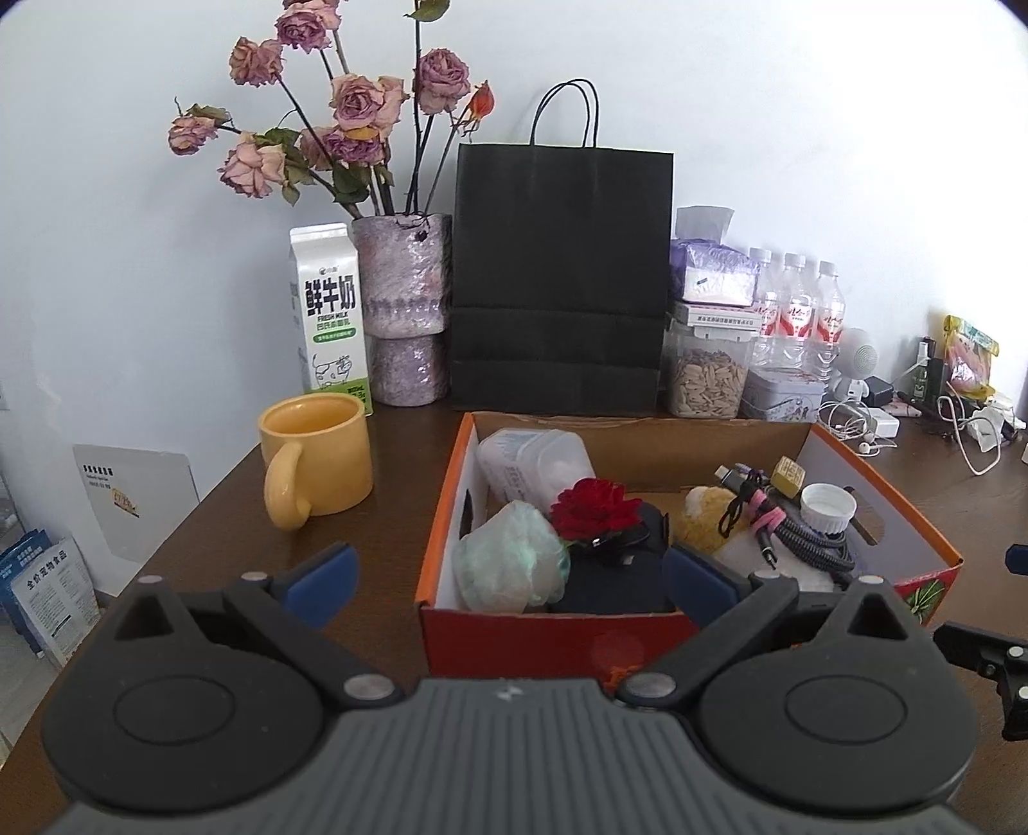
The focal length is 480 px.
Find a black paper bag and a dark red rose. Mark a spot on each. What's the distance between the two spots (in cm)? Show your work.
Black paper bag: pixel (562, 236), depth ≈ 51.1 cm
Dark red rose: pixel (594, 509), depth ≈ 26.9 cm
Offset in the image plane ≈ 26.4 cm
Depth offset = 51.1 − 26.9 = 24.2 cm
Total distance = √(offset in the image plane² + depth offset²) = √(26.4² + 24.2²) = 35.8 cm
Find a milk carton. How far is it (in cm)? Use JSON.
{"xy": [326, 291], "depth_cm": 48.4}
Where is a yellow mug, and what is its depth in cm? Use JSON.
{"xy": [315, 448], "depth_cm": 34.4}
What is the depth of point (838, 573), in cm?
22.8
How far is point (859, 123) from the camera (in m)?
0.487
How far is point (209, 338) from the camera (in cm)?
67.4
